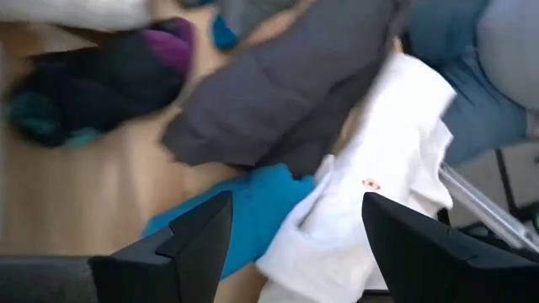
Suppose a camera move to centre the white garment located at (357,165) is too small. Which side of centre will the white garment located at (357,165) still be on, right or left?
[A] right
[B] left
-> [A] right
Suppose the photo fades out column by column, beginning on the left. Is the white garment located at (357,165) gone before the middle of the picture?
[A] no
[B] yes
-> [A] no
